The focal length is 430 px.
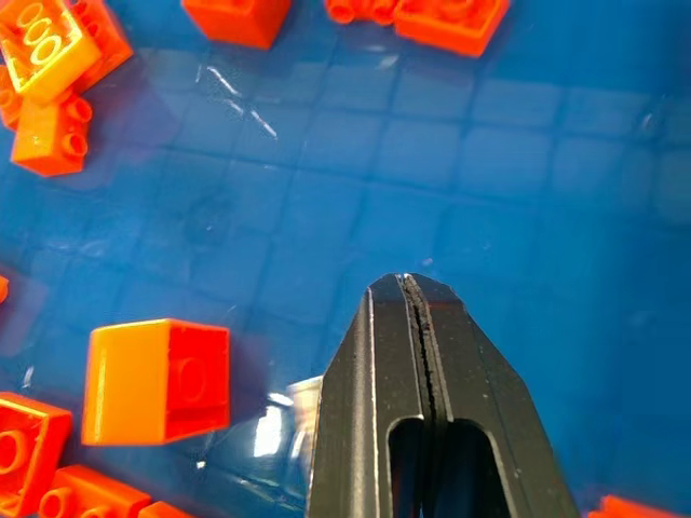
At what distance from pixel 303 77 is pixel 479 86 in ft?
0.23

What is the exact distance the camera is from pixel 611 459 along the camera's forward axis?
116 mm

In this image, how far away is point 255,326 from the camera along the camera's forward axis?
0.499ft

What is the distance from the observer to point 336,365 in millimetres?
72

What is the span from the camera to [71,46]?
0.18 m

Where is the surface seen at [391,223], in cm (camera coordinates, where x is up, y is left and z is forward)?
(1.2, -1.8, 14.9)

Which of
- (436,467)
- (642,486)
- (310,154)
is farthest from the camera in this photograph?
(310,154)

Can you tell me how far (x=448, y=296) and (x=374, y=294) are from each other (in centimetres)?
1.4

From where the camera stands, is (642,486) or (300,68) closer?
(642,486)

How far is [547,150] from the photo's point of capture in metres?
0.14

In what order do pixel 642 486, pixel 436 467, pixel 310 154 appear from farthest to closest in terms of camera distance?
pixel 310 154, pixel 642 486, pixel 436 467

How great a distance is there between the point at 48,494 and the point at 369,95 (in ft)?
0.58

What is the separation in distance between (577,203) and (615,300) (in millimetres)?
32

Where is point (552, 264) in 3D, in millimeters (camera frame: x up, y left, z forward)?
(-2, -66, 133)

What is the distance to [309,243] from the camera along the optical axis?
0.509 feet

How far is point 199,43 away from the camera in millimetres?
197

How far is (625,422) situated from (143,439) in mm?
133

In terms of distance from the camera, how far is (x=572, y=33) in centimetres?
15.0

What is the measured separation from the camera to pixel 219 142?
0.18 meters

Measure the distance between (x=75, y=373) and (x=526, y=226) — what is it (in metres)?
0.18

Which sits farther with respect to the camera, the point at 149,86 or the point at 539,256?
the point at 149,86

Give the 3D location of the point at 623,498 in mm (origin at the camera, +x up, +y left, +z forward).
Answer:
(-64, -75, 112)

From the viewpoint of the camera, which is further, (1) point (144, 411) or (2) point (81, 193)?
(2) point (81, 193)
